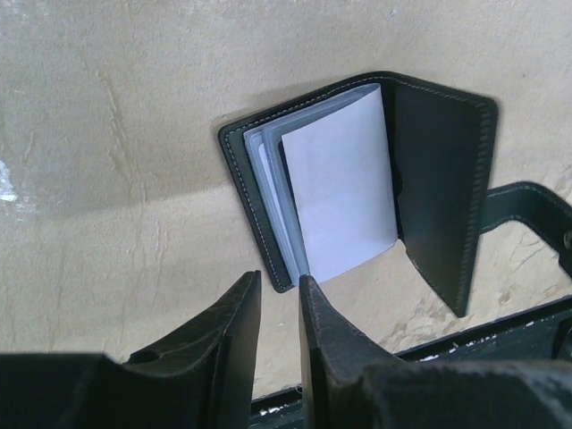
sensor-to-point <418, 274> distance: 27.0 cm
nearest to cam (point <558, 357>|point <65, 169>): point <65, 169>
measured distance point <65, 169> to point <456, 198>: 16.4 cm
